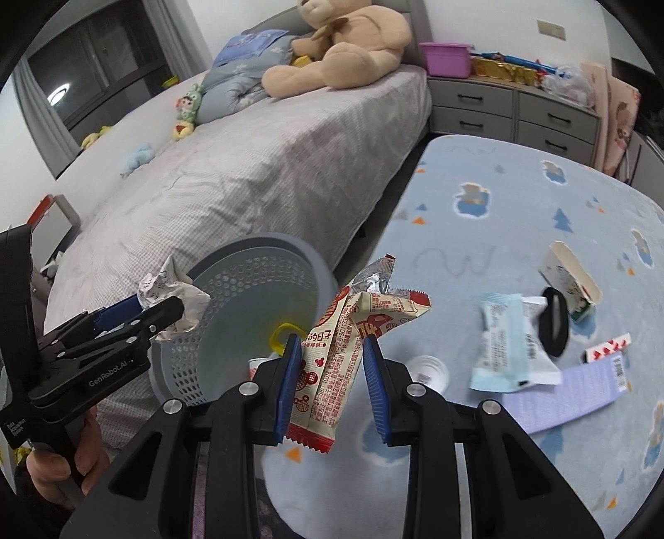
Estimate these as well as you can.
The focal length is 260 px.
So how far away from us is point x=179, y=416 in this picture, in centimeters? 5.6
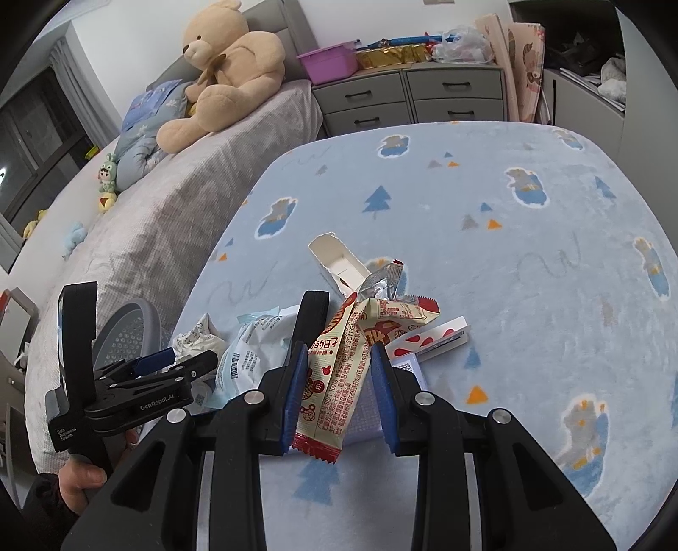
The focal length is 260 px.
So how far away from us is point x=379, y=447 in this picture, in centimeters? 15.4
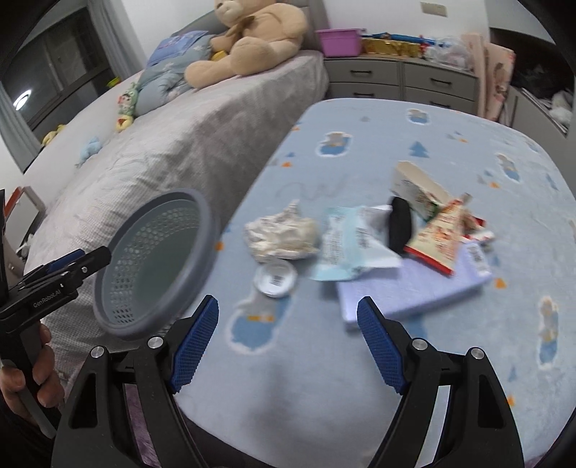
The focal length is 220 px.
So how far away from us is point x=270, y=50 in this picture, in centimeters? 66.0
